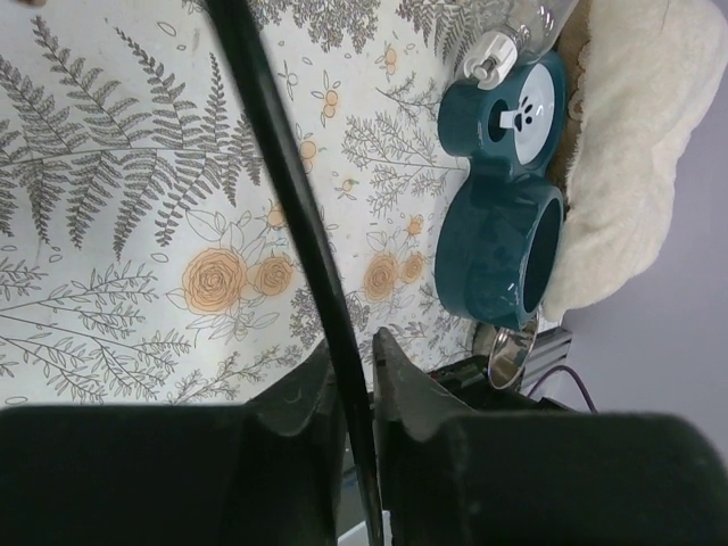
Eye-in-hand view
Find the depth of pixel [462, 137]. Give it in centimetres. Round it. 36 centimetres
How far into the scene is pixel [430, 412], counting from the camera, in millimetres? 77 millimetres
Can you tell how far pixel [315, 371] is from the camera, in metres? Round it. 0.10 metres
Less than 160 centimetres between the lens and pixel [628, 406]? yes
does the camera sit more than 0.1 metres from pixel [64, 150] yes
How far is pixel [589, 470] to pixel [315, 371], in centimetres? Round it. 7 centimetres
